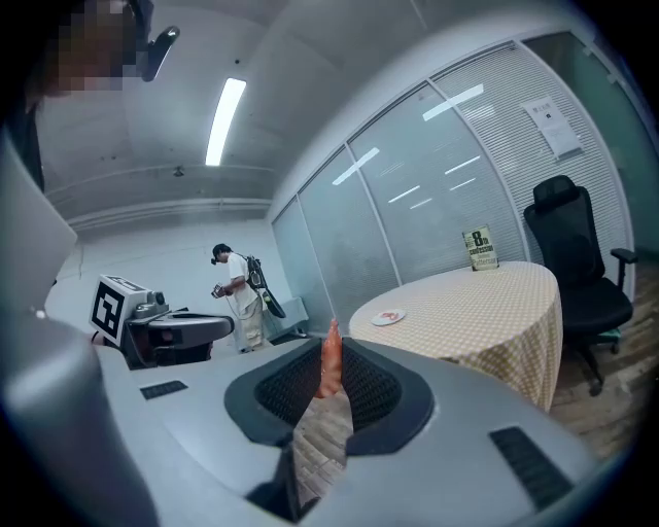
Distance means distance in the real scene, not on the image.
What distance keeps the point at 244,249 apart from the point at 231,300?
972 mm

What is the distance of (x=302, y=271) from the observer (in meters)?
2.554

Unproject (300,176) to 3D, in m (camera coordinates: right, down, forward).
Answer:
(-0.462, -1.331, 2.178)

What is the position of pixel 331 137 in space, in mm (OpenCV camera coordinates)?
(8, -1594, 1653)

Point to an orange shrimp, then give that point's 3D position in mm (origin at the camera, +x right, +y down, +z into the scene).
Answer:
(331,360), at (0, 70, 102)

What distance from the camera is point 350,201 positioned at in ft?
5.470

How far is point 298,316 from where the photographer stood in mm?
2647

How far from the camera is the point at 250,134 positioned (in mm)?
1895

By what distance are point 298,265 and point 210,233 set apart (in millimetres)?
1809

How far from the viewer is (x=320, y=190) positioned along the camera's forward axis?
76.91 inches

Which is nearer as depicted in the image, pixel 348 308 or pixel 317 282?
pixel 348 308

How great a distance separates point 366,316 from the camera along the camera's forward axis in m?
0.779

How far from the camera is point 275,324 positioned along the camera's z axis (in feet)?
7.882

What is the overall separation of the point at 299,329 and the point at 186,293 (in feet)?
7.016

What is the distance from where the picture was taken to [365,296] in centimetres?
175.5

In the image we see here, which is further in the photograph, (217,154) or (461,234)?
(217,154)

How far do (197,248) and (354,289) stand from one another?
2.791 meters

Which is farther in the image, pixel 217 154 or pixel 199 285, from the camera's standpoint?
pixel 199 285
